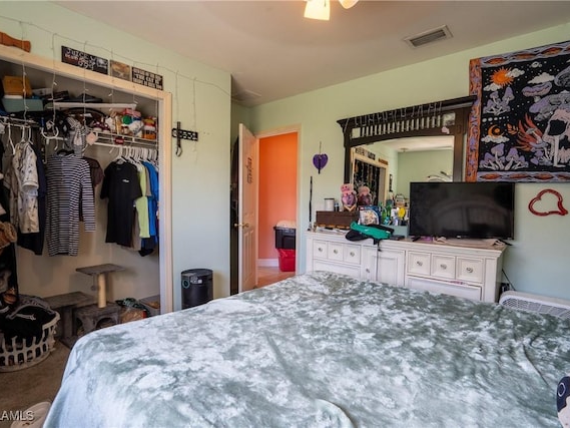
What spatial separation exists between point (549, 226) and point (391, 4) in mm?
1996

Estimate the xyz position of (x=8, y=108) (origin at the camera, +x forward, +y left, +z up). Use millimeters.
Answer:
(2262, 2058, 783)

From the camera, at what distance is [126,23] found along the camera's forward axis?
7.52ft

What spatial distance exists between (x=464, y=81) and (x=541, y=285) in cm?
178

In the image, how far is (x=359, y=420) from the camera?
72 cm

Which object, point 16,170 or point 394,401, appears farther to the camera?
point 16,170

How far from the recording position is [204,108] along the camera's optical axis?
299cm

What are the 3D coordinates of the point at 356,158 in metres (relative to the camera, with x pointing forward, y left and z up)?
(3.31, -0.77, 0.60)

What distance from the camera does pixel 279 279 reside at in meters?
4.58

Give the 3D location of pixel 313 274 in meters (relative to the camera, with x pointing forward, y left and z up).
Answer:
(2.03, -0.19, -0.40)

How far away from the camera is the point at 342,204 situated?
3.35 metres

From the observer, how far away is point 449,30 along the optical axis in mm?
2311

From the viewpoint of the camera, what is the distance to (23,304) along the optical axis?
7.74ft

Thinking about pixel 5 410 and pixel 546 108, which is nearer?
pixel 5 410

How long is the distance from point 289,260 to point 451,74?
3.35 m

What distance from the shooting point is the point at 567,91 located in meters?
2.20

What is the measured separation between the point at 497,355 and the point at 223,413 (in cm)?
91

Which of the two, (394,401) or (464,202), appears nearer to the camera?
(394,401)

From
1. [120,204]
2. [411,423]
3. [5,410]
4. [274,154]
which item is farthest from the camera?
[274,154]

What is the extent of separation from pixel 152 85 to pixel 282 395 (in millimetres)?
2643

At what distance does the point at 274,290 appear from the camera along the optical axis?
5.48 feet

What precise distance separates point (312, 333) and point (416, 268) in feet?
5.32

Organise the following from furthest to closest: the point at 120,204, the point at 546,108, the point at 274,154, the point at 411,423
the point at 274,154, the point at 120,204, the point at 546,108, the point at 411,423
